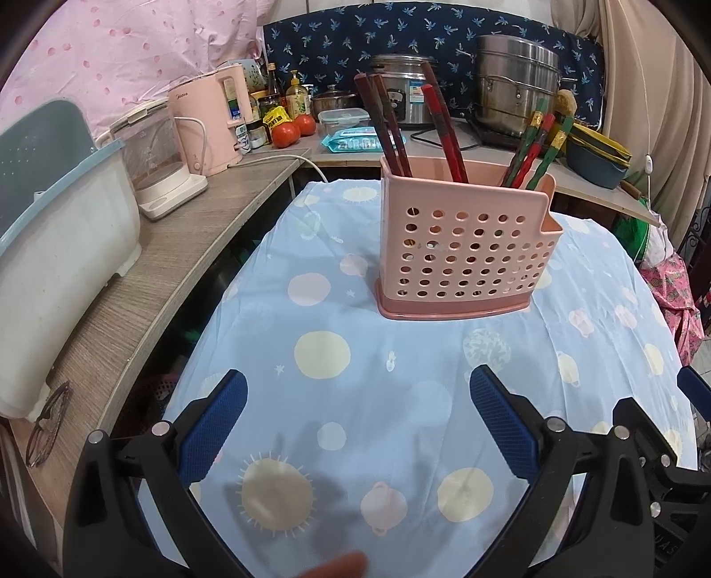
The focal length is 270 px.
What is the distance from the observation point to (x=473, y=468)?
0.167m

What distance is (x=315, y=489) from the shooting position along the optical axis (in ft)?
0.538

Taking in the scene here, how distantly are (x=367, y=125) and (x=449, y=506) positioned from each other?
32.71 inches

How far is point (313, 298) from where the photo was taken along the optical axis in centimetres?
29.5

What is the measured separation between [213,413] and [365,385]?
16.5 centimetres

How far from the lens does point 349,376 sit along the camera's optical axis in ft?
0.764

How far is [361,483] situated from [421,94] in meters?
0.903

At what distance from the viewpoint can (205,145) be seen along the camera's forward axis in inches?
17.31

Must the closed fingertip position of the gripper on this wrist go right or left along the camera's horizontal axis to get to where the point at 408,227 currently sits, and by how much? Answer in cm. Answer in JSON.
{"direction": "right", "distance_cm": 4.1}

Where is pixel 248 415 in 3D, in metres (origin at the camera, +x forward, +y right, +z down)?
(0.207, -0.094, 0.110)

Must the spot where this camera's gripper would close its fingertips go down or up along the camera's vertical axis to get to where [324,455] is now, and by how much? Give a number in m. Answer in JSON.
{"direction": "down", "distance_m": 0.096}

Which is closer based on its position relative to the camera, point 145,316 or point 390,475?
point 390,475

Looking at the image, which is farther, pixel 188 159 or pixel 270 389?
pixel 188 159

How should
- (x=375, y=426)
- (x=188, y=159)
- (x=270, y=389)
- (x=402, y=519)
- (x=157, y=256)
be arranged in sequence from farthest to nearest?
(x=188, y=159)
(x=157, y=256)
(x=270, y=389)
(x=375, y=426)
(x=402, y=519)

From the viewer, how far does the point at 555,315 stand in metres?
0.262

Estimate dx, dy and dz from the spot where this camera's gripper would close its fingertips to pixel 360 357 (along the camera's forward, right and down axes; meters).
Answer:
(0.115, 0.004, 0.028)

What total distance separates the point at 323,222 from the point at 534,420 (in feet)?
1.229

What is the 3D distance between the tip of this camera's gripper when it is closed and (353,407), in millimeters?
105

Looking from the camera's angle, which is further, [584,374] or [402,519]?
[584,374]

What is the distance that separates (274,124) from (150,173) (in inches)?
18.61

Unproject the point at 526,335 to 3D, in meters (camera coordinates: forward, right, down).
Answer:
(0.248, 0.182, 0.050)

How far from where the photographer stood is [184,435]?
61 mm

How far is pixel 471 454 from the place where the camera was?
17.6cm

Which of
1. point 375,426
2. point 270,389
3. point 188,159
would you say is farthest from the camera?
point 188,159

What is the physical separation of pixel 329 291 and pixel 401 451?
18.2 centimetres

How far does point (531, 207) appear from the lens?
183mm

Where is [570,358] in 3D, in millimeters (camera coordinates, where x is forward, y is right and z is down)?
(220, 231, 75)
